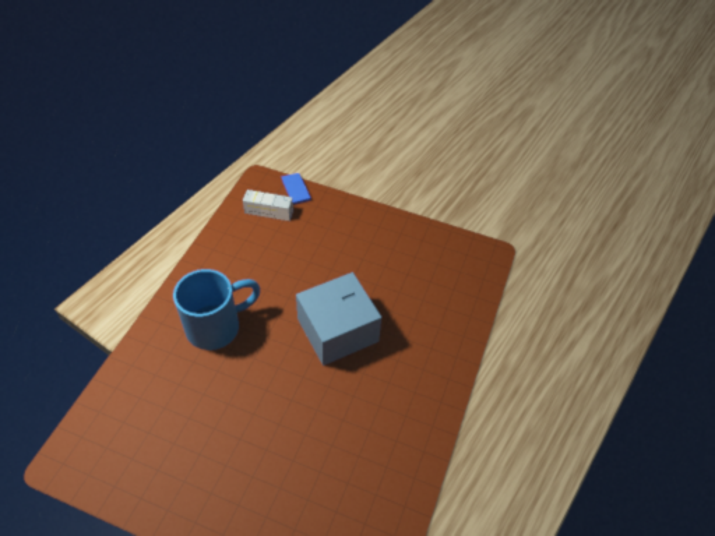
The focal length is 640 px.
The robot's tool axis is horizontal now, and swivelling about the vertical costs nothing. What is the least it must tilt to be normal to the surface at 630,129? 90 degrees
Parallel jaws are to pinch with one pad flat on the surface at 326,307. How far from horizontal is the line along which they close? 90 degrees
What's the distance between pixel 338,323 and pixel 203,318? 16.1cm
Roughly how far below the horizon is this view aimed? 52 degrees
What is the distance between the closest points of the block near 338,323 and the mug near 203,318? 4.9cm
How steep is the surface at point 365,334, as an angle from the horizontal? 90 degrees
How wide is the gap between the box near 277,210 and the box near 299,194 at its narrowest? 0.9cm
